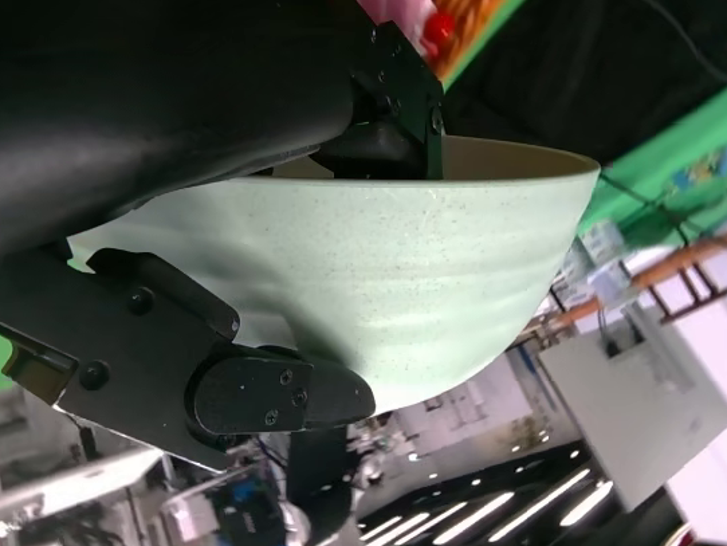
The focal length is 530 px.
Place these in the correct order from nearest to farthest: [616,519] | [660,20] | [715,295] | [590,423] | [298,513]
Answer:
[660,20] → [715,295] → [590,423] → [298,513] → [616,519]

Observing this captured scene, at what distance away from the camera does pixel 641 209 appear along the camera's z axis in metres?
0.756

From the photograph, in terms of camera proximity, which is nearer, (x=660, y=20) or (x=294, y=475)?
(x=660, y=20)

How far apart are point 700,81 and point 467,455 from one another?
6.161m

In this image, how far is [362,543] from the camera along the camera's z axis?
5.555m

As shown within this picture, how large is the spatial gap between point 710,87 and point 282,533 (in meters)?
3.236

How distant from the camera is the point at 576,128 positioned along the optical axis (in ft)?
2.256

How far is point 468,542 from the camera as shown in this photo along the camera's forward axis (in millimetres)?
5540

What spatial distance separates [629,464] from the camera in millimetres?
1031

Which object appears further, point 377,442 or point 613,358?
point 377,442

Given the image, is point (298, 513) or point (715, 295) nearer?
point (715, 295)

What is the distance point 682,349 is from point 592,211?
2.250 feet

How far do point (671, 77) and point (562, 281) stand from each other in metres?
0.379

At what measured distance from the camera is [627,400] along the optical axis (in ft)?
3.593

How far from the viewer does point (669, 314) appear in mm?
926

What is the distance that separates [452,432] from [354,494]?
14.689 ft

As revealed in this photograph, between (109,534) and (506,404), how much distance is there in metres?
4.576

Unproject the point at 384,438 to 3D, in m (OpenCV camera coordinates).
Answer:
(0.093, 0.736, 2.347)

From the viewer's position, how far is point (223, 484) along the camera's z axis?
3270mm

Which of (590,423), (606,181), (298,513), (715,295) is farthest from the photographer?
(298,513)

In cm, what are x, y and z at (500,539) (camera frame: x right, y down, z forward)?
(146.2, 283.8, 553.9)

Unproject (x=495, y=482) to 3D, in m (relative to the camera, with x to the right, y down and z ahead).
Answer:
(1.511, 2.393, 5.980)

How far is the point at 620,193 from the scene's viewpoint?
2.255ft
